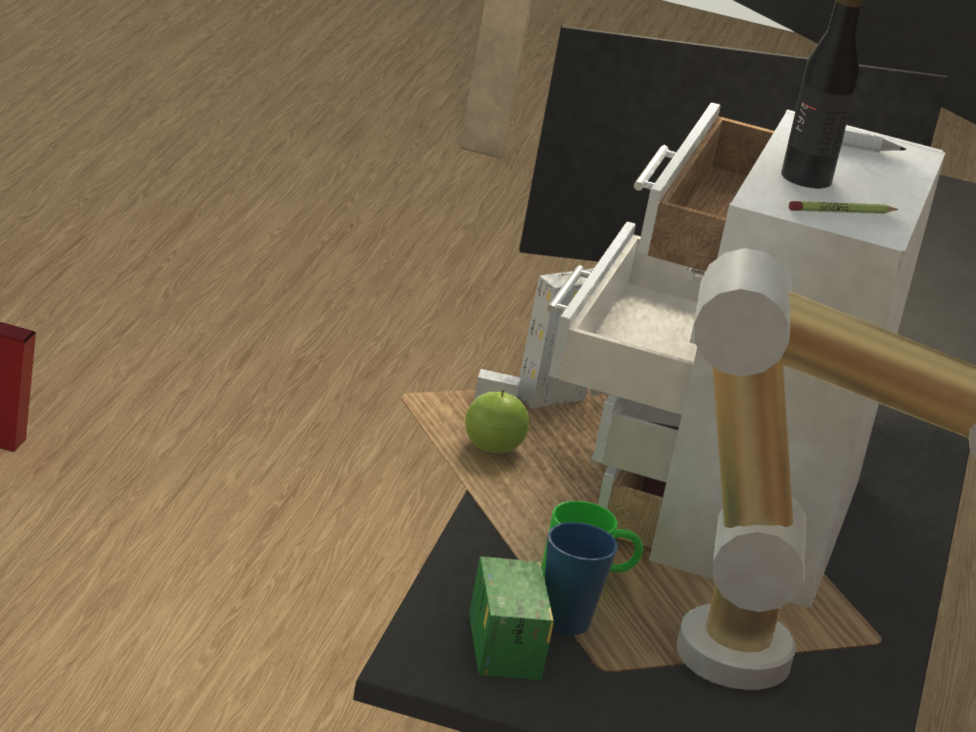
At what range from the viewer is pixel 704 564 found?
3.007 m

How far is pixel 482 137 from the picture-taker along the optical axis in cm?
619.5

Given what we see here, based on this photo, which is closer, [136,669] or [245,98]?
[136,669]

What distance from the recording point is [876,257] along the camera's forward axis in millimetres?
2793

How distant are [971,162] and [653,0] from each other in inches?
48.28

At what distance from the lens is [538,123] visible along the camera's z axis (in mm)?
6458

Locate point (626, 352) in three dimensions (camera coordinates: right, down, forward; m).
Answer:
(0.160, -0.016, 2.943)

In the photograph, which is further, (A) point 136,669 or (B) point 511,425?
(A) point 136,669

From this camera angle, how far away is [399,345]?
5223 mm

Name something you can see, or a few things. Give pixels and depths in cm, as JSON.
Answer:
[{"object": "box", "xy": [510, 619], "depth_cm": 272.5}, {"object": "pencil", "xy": [840, 207], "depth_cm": 284.7}]

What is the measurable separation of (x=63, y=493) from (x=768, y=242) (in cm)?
201.3

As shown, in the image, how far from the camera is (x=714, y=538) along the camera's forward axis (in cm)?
299.0

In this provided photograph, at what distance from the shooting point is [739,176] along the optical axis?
3139mm

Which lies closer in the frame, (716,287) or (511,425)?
(716,287)

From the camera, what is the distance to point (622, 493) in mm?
3018

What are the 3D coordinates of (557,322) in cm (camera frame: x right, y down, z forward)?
(8.9, -5.6, 327.2)

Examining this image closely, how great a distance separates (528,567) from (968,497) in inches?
94.56

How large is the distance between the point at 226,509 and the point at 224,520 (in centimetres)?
4.0
